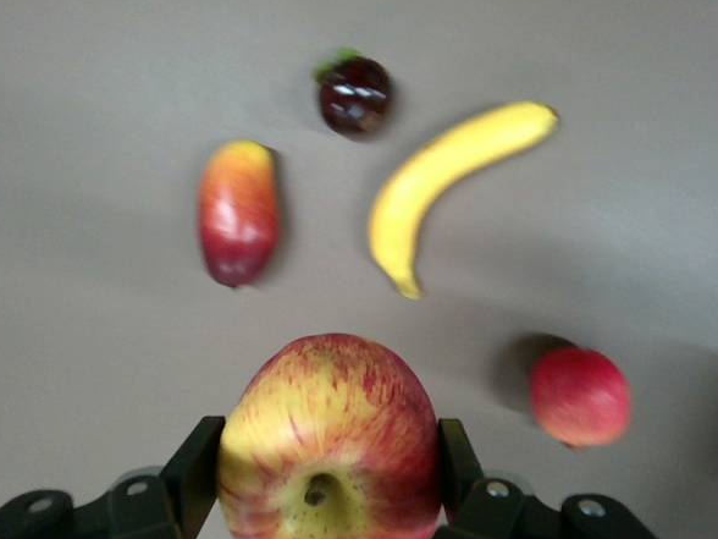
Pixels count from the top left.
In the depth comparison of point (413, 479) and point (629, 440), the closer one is point (413, 479).
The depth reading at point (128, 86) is 41.8 cm.
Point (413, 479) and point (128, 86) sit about 42.3 cm from each other.
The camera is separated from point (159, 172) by 42.9 cm.
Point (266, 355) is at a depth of 45.0 cm.
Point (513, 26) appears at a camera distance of 38.4 cm.
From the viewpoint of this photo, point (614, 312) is 41.4 cm away.
